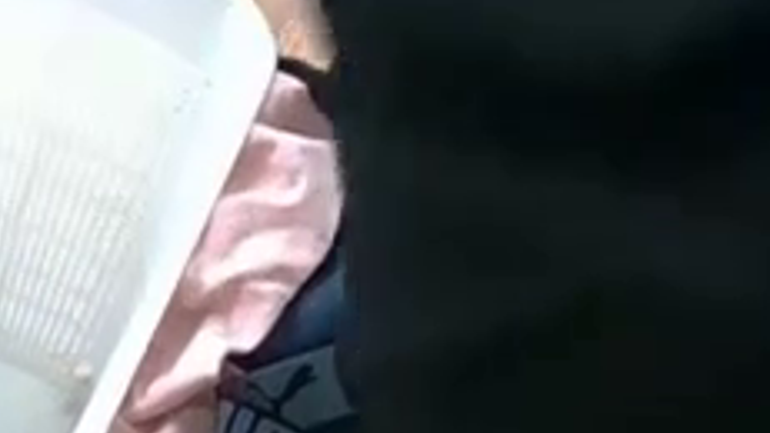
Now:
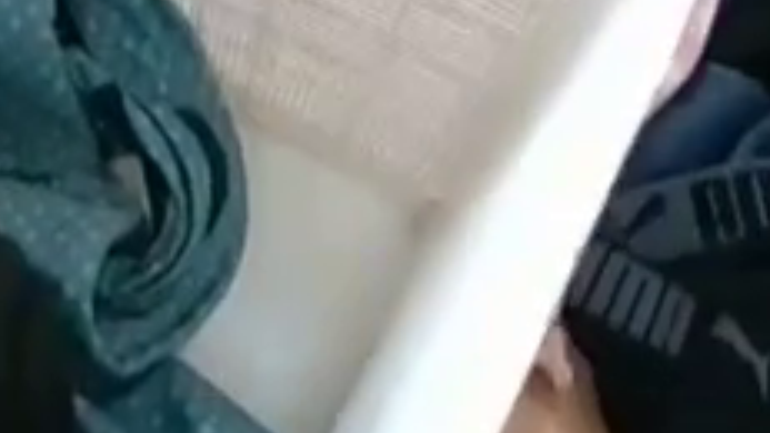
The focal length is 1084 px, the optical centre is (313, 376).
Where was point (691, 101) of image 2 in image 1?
[330, 283]
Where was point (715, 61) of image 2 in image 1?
[349, 249]
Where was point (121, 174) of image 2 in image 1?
out of view
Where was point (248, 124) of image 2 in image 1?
out of view
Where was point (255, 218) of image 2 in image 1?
out of view
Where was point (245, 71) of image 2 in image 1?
out of view
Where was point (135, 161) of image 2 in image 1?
out of view
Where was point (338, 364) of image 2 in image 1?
out of view
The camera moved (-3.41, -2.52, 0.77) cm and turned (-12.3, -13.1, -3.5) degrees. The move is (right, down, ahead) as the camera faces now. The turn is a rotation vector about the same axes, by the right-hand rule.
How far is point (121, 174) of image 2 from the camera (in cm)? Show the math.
Match in image 1: out of view, so can't triangulate
Estimated depth ≈ 38.0 cm
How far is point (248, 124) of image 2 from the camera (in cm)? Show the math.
Match in image 1: out of view, so can't triangulate
Estimated depth ≈ 42.7 cm
